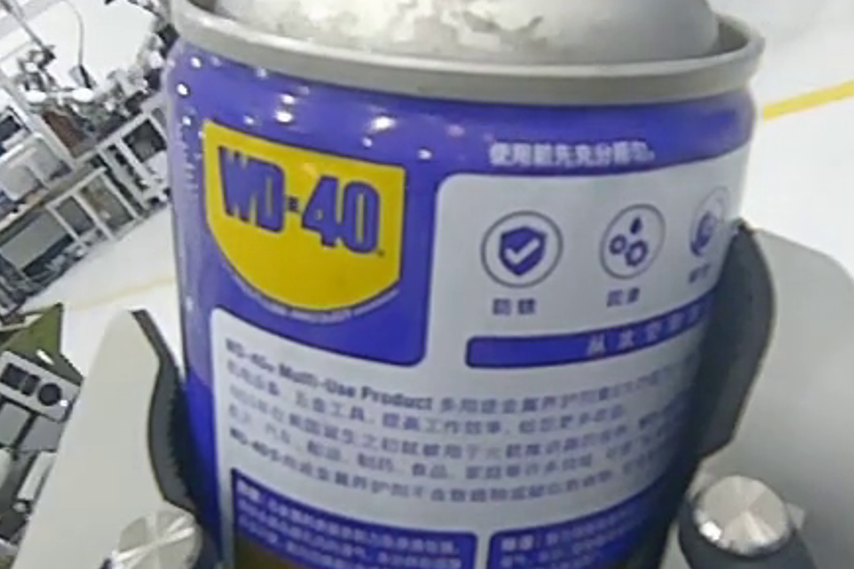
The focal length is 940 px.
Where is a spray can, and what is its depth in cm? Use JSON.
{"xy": [458, 110], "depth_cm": 7.8}
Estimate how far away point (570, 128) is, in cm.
7.9
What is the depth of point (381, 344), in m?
0.09
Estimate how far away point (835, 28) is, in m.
2.84
